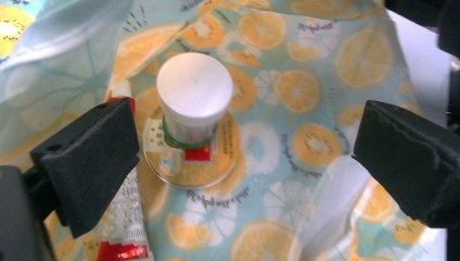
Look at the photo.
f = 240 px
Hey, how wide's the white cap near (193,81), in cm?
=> 4
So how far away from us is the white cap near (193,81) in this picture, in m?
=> 0.13
